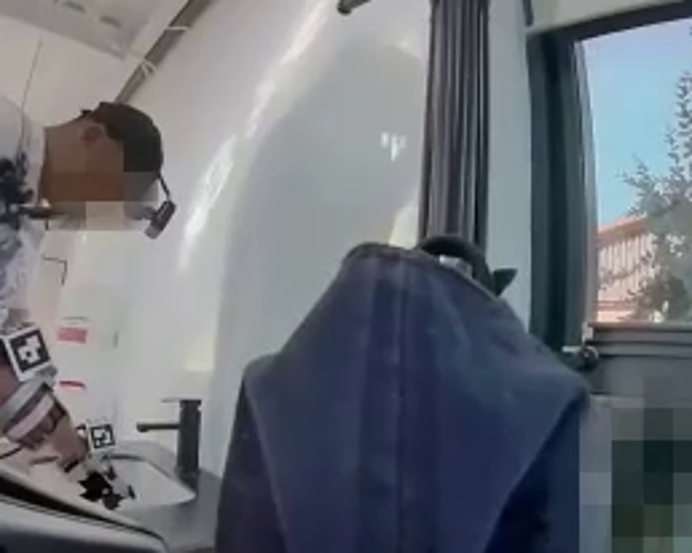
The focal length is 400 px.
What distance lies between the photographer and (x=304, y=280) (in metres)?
0.76

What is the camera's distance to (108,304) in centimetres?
154.1

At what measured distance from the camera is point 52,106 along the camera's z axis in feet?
8.70

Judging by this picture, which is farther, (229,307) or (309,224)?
(229,307)

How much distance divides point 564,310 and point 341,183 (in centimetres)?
45.7

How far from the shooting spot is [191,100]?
61.46 inches

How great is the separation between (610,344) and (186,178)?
1312 millimetres

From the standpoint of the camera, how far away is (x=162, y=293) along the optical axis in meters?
1.27

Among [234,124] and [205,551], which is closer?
[205,551]

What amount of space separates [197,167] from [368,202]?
0.83 meters

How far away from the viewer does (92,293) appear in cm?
152.4

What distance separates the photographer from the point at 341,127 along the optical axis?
0.80m

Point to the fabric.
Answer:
(392, 471)

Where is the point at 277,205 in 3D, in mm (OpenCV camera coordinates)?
(-147, -155, 894)

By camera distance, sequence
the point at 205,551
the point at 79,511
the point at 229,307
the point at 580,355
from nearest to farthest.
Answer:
the point at 79,511, the point at 205,551, the point at 580,355, the point at 229,307

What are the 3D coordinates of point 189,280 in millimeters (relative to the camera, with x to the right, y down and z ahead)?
(-444, 2, 1135)

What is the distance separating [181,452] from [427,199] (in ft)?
2.75

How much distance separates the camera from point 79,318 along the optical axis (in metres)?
1.48
